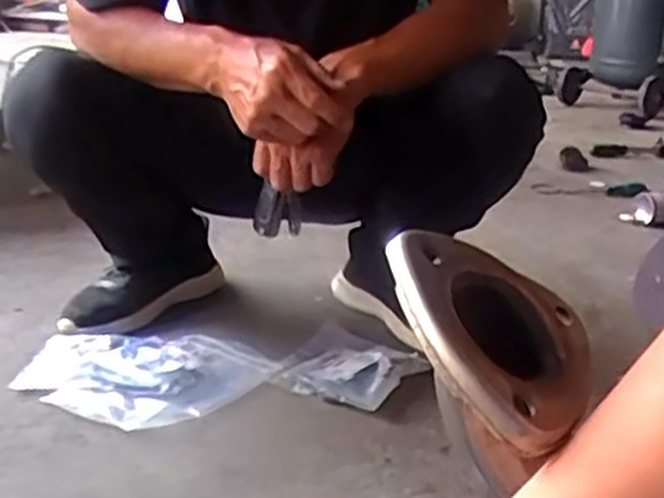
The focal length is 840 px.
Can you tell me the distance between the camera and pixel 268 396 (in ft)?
3.04

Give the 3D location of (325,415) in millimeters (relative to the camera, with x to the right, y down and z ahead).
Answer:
(-7, 177, 894)

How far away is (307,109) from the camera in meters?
0.76

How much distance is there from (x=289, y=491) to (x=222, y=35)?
0.44 m

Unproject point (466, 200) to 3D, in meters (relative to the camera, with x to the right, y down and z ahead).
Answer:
(0.152, -0.055, 0.947)

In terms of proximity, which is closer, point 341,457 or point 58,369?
point 341,457

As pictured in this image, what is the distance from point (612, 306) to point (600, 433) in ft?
3.16

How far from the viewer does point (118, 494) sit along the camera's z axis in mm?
755

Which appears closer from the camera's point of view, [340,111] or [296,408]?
[340,111]

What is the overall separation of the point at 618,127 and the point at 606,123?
4.4cm

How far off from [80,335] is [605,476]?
82.0 centimetres

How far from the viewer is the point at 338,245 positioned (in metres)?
1.36

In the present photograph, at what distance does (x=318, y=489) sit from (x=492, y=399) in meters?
0.47

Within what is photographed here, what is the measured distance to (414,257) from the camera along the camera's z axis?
1.259 feet

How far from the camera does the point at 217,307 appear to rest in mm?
1167

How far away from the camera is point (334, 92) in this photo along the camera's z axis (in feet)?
2.53

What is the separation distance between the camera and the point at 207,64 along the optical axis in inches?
32.74

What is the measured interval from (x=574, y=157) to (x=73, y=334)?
1390mm

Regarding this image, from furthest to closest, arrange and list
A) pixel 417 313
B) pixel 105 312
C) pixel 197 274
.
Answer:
pixel 197 274
pixel 105 312
pixel 417 313

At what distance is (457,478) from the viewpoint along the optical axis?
802 mm

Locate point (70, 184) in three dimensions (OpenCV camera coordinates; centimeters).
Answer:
(-29.5, -7.3, 96.2)

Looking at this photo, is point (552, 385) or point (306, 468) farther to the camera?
point (306, 468)

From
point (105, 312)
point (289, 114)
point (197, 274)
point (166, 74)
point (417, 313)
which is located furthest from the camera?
point (197, 274)
